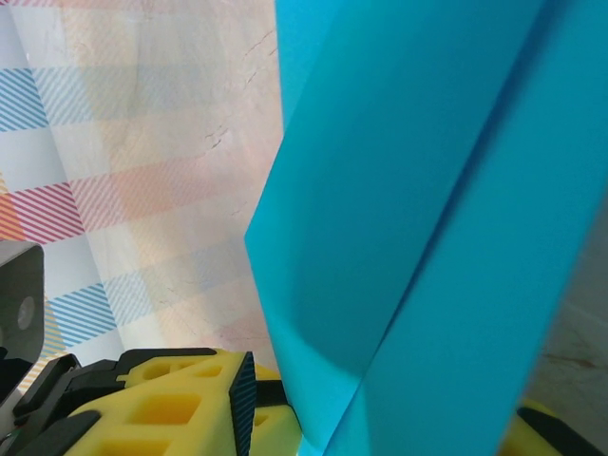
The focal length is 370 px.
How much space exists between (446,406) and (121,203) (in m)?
0.301

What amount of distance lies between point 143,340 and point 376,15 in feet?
1.419

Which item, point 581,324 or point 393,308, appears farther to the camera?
point 393,308

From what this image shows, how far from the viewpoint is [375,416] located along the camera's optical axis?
76 millimetres

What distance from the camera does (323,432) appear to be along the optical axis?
118 millimetres

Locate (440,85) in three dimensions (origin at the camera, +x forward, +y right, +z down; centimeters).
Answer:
(6.6, 2.5, -2.6)

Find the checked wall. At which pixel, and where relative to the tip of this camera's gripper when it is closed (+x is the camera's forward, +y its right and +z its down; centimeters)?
(114, 114), offset (15.1, -12.3, -11.1)

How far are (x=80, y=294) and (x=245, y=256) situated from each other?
1.858ft

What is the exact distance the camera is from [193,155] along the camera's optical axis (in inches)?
6.43

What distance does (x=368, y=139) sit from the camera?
0.080 m

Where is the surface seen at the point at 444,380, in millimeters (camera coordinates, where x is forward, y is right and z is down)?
(72, 28, 29)

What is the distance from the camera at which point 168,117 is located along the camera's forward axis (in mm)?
173

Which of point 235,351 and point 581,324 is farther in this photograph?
point 235,351

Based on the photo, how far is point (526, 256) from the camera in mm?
62

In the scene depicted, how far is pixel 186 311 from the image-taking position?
9.63 inches

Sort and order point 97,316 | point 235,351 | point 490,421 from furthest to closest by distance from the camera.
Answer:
point 97,316, point 235,351, point 490,421

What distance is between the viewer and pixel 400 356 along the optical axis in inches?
3.21

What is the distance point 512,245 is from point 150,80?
17.4 cm
